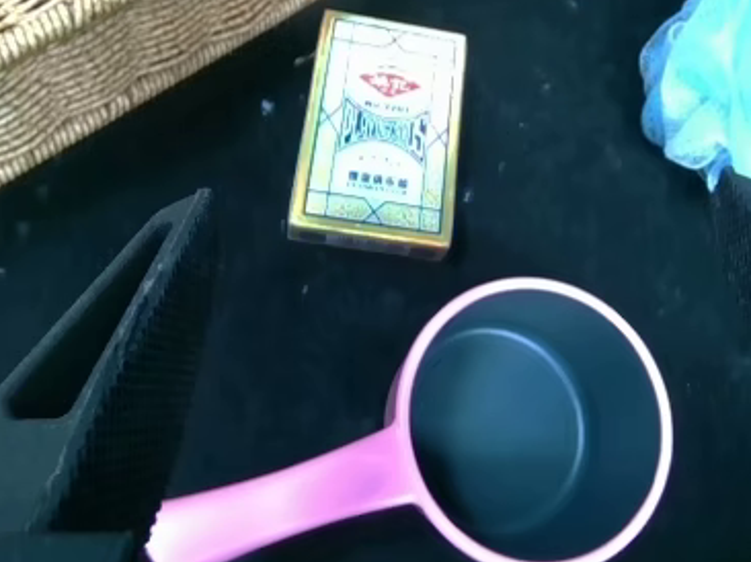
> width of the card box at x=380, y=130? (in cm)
6.0 cm
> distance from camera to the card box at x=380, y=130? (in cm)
25.8 cm
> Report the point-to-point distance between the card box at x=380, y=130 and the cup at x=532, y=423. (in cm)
12.6 cm
